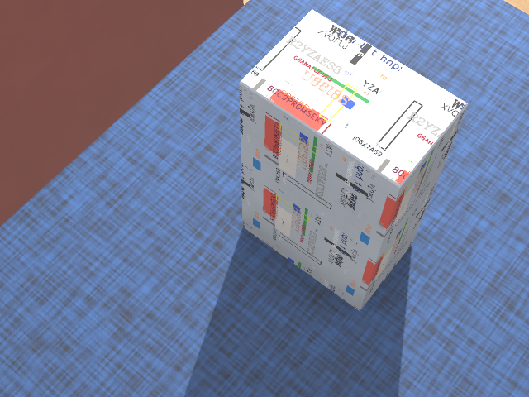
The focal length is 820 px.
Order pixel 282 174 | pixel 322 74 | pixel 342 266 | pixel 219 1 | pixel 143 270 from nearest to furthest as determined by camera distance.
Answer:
1. pixel 322 74
2. pixel 282 174
3. pixel 342 266
4. pixel 143 270
5. pixel 219 1

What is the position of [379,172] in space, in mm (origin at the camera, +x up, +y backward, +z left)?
(12, -381, -54)

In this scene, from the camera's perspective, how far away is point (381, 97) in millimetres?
402

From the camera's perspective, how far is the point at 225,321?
51.6 cm

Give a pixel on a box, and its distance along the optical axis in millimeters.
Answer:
(340, 155), 392 millimeters

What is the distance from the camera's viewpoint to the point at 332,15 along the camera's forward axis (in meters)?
0.64

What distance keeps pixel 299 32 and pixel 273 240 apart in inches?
6.17

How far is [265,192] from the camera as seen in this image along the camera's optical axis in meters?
0.48

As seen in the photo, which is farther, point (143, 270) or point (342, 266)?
point (143, 270)

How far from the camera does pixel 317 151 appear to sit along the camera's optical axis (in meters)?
0.40

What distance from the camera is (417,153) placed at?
0.39m

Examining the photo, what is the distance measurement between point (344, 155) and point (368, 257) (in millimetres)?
86

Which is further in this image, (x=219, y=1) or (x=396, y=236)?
(x=219, y=1)

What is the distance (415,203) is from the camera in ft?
1.47

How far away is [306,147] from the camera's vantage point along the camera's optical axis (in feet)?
1.34

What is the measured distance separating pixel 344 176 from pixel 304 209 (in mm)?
63

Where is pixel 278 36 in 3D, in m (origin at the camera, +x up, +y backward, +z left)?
(0.124, -0.626, -0.010)

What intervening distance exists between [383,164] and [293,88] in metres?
0.06
